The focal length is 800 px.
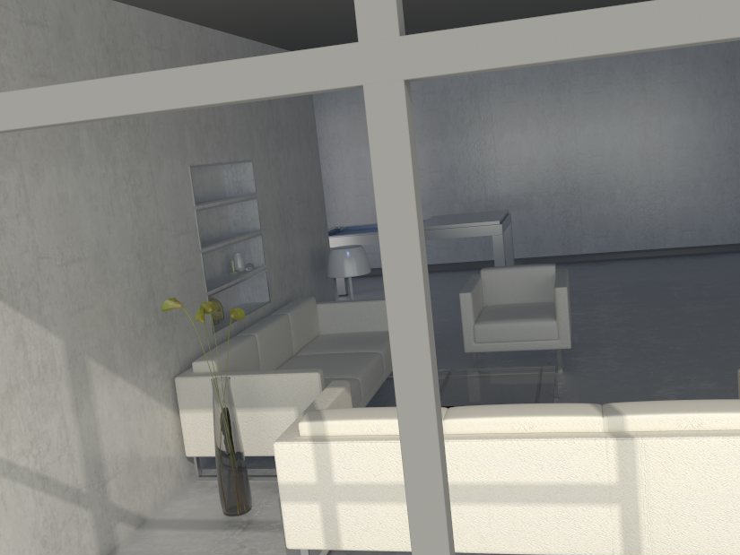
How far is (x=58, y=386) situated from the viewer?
331cm

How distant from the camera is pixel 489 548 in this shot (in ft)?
9.52

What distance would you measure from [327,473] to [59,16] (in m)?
2.27

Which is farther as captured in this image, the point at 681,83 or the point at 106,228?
the point at 681,83

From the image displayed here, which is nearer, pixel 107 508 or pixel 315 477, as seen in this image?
pixel 315 477

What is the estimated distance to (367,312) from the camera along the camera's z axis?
5.74 meters

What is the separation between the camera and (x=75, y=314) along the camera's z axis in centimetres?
345

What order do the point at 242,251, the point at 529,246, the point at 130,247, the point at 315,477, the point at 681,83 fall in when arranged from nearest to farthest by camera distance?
the point at 315,477 < the point at 130,247 < the point at 242,251 < the point at 681,83 < the point at 529,246

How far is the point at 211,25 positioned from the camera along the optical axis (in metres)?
4.83

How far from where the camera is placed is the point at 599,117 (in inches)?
379

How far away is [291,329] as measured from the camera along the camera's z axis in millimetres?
5295

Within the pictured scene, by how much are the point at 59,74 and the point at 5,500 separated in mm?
1767

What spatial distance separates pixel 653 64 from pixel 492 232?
11.1 feet

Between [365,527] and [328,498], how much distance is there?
175 mm

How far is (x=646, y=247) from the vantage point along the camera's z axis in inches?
384

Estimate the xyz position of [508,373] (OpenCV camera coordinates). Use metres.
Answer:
(0.87, 0.60, 4.98)

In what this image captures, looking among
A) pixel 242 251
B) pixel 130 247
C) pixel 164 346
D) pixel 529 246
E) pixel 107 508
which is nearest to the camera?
pixel 107 508

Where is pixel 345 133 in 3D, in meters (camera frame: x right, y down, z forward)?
(-0.32, -1.90, 10.43)

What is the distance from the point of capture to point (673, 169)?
9530 mm

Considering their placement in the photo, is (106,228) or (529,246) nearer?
(106,228)

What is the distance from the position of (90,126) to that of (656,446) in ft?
9.00

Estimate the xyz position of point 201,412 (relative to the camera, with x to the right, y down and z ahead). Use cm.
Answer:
(-88, 71, 417)

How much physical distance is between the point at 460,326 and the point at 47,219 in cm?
452
